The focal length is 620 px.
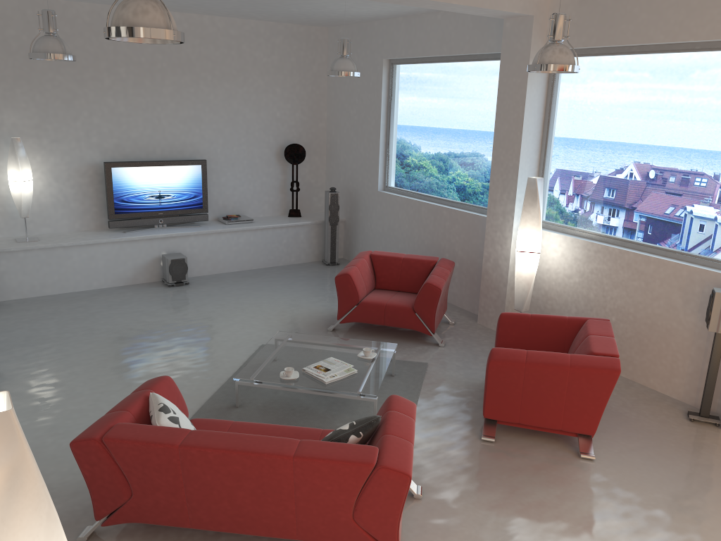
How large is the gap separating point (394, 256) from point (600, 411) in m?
3.21

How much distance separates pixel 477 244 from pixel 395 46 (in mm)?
2935

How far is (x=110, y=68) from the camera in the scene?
804cm

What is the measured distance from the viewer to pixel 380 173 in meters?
8.93

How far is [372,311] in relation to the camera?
6.60 metres

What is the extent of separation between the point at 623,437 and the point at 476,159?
12.2 ft

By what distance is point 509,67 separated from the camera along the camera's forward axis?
6403mm

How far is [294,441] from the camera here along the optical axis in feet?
10.7

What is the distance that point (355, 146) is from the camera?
9.32m

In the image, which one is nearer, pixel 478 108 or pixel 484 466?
pixel 484 466

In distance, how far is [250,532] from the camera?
3.38 meters

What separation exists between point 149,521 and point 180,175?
599 centimetres

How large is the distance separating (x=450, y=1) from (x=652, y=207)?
8.43ft

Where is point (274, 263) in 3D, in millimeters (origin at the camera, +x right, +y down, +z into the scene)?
(-1282, -100, 9357)

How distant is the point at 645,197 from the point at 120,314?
5.65 m

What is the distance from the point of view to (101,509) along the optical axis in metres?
3.44

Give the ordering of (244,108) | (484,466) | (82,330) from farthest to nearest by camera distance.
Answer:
1. (244,108)
2. (82,330)
3. (484,466)

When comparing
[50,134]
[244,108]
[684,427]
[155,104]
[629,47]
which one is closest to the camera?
[684,427]

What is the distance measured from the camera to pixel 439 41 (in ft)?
24.7

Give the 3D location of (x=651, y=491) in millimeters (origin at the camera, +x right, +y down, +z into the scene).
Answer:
(1946, 1476, 4174)

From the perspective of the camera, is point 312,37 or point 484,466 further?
point 312,37

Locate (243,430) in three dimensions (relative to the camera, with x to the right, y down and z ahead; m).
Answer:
(-0.74, 1.02, 3.99)

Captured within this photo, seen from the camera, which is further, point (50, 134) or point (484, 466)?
point (50, 134)
